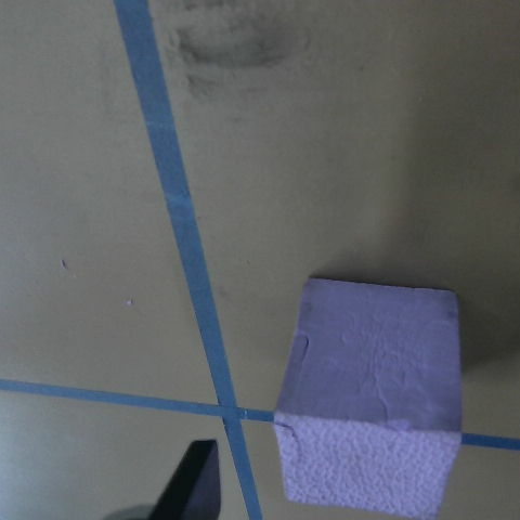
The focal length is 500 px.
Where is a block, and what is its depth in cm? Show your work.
Position in the image: (374, 403)
Endpoints: (282, 386), (460, 408)
Apparent span = sqrt((460 - 282)^2 + (408 - 386)^2) = 179 px
Real span ≈ 5.5 cm
Distance = focal length * real span / apparent span = 500 * 5.5 / 179 = 15.4 cm
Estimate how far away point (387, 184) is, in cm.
16.5
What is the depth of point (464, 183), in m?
0.16
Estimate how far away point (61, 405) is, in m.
0.29
